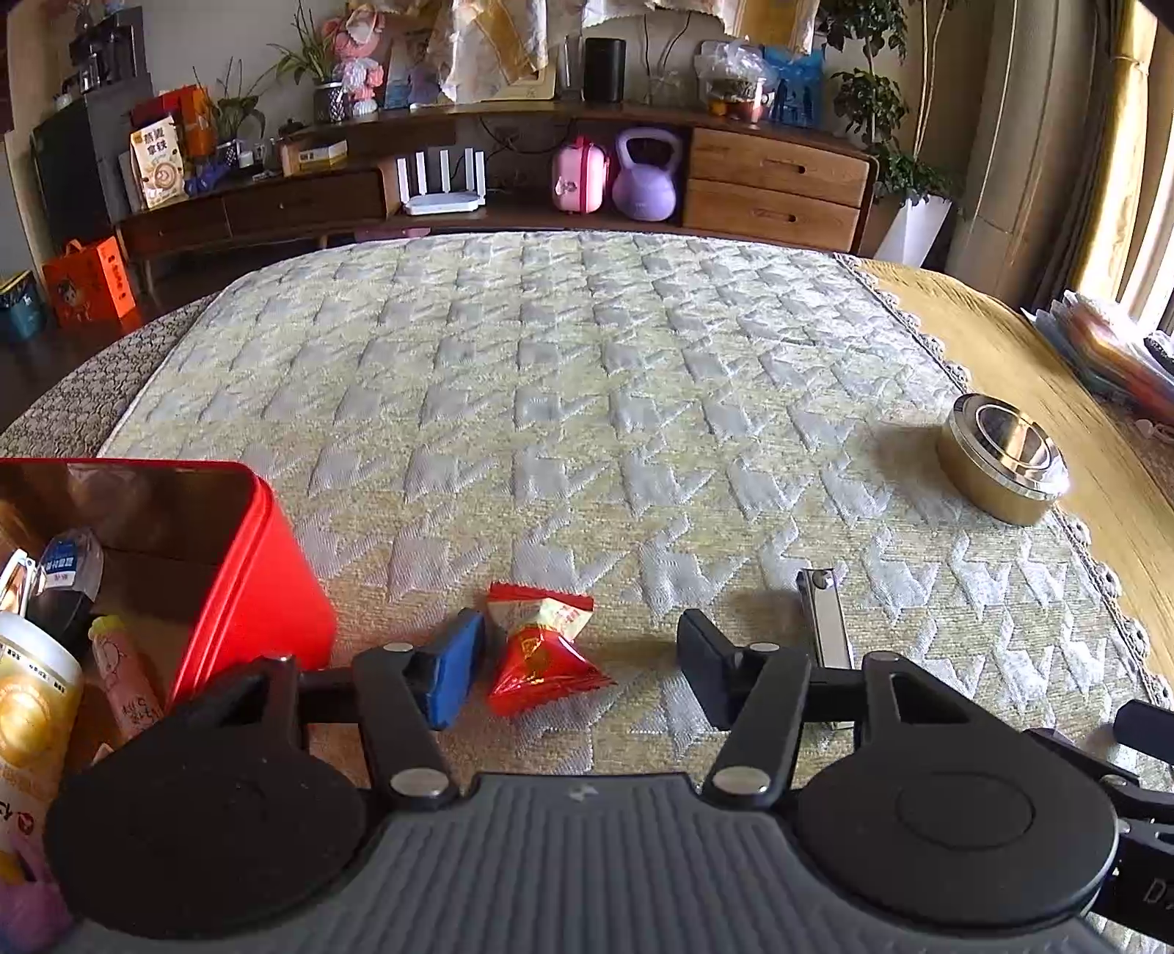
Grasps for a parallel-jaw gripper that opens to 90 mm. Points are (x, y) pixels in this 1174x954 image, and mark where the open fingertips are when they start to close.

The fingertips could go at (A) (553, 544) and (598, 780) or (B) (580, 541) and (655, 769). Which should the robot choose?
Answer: A

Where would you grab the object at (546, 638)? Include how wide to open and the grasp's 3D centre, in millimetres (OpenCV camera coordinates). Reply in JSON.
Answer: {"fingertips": [[531, 553], [558, 776]], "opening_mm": 76, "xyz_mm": [-11, 48, 156]}

